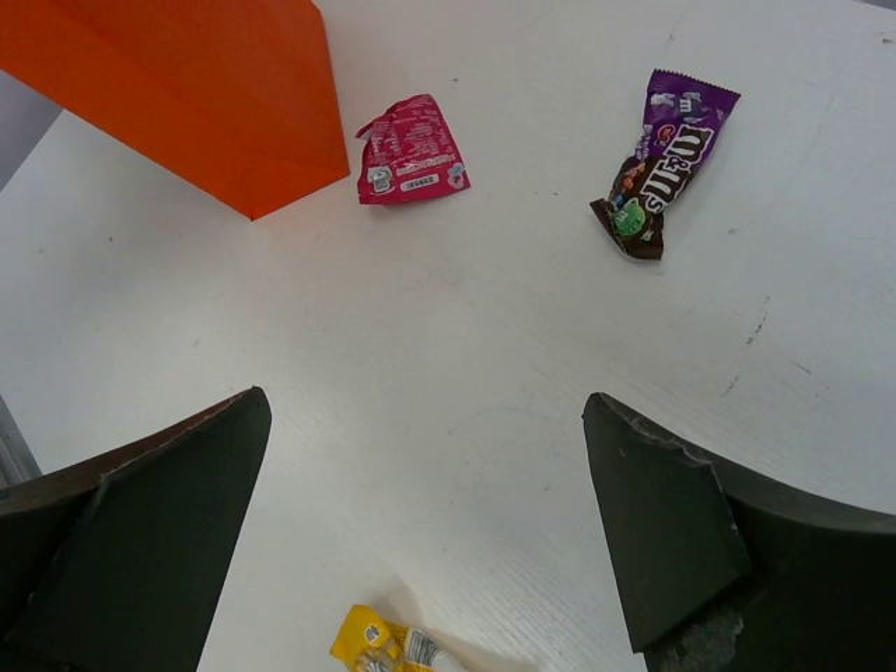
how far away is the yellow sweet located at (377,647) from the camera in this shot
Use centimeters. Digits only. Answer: 33.1
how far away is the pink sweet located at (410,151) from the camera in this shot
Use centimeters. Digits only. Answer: 45.4
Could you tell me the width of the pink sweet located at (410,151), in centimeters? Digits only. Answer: 8.1
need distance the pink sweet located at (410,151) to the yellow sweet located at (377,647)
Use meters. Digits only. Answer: 0.366
